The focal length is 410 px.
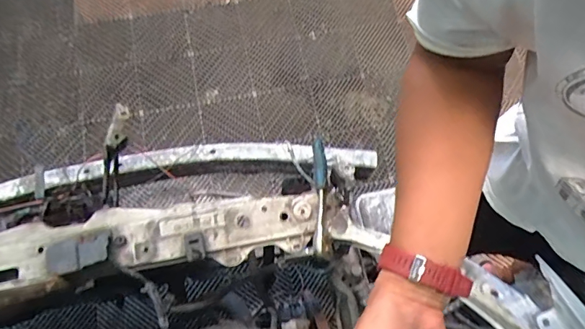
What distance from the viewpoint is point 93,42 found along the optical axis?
4.514 ft

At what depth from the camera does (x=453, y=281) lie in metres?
0.355

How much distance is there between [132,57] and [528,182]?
131.9cm

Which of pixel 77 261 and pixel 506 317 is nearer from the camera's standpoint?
pixel 506 317

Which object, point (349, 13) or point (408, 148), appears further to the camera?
point (349, 13)

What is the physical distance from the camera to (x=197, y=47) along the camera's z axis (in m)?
1.488

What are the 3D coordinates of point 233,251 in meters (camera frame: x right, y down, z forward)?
(-0.096, 0.140, 0.667)

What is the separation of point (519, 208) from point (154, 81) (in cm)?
125.7

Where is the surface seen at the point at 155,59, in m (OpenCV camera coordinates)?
(-0.494, -0.380, 1.493)

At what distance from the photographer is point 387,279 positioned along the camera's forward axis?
1.184ft

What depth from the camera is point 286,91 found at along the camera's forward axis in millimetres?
1470

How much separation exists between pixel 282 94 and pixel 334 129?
0.735 feet

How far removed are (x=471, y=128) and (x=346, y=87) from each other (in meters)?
1.134

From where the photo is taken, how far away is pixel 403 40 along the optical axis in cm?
154.7

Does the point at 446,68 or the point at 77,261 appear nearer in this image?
the point at 446,68

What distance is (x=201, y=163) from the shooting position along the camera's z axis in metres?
0.902

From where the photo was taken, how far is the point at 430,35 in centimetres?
34.9

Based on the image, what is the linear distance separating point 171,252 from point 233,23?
1105 millimetres

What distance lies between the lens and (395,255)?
1.200 feet

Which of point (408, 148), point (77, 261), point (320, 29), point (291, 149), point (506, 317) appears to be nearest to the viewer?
point (408, 148)

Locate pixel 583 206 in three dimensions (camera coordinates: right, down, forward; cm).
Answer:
(26.4, 3.8, 37.5)

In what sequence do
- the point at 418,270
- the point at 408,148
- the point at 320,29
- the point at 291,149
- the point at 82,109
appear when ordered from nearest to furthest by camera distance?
the point at 418,270 → the point at 408,148 → the point at 291,149 → the point at 82,109 → the point at 320,29

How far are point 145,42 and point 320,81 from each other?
2.102 ft
